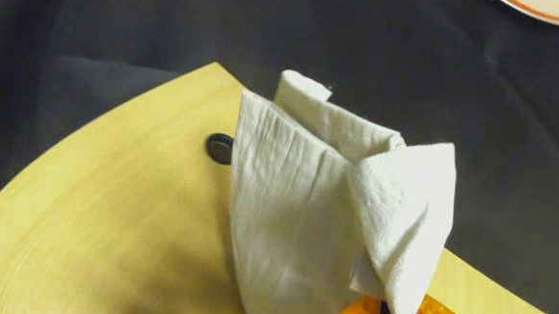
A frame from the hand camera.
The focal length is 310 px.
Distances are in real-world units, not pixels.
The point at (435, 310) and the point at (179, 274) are 0.292 metres apart.
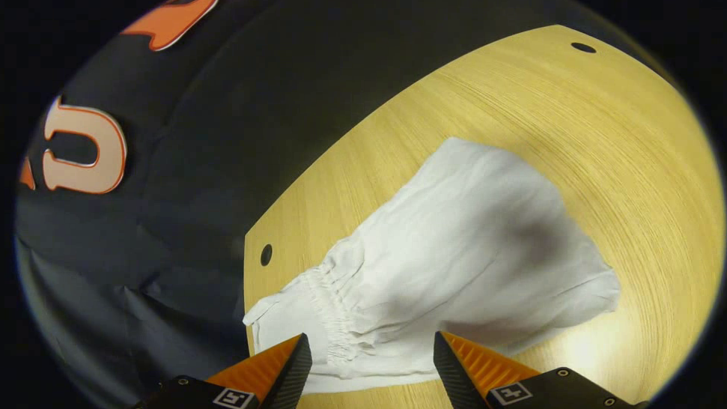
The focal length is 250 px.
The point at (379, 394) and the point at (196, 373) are 0.616 metres apart.
